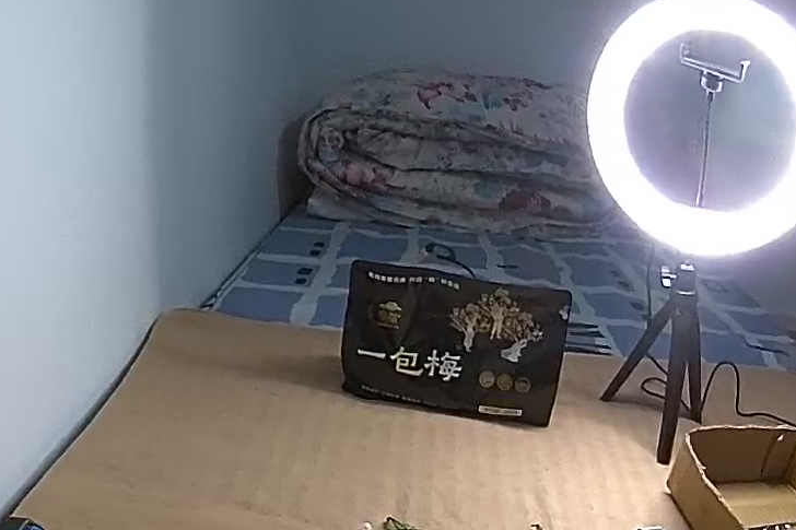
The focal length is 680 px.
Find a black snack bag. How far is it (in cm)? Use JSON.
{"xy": [422, 334], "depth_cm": 70.6}
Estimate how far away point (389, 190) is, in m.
1.396
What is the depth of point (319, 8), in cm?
160.8
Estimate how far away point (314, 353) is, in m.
0.824
